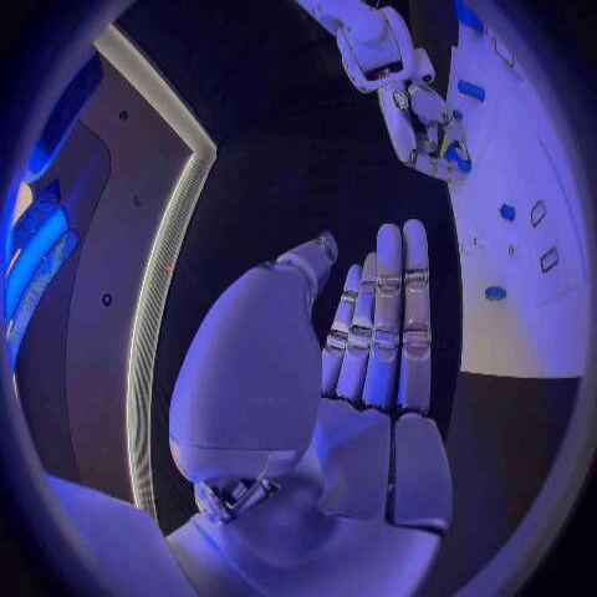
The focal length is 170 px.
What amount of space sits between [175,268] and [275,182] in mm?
910

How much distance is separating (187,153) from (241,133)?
505 millimetres

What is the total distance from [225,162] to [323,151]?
887mm

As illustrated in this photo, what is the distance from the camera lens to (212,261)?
2.939 feet

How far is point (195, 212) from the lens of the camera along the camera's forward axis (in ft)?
3.743

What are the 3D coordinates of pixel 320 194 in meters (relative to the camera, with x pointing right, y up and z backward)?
(0.084, 0.376, -0.709)

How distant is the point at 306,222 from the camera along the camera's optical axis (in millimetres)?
703

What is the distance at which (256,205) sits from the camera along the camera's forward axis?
851 mm

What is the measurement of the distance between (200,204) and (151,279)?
0.602m

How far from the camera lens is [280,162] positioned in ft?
2.839

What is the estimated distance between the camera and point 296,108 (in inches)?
36.22

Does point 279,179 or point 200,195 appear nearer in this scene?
point 279,179

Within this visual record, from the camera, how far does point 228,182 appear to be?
1041 mm

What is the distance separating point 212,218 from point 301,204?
0.671 m

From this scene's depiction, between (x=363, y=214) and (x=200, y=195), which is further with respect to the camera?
(x=200, y=195)

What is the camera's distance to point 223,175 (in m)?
1.099

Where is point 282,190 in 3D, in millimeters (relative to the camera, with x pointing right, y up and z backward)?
(-96, 442, -801)

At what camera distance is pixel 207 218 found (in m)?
1.037

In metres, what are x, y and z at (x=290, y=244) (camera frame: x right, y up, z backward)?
(-0.048, 0.185, -0.709)

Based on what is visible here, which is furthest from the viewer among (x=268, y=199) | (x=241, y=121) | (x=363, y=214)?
(x=241, y=121)

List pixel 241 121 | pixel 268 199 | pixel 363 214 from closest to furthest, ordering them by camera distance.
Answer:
pixel 363 214, pixel 268 199, pixel 241 121

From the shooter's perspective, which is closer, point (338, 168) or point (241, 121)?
point (338, 168)

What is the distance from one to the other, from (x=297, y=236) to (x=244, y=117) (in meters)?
1.151
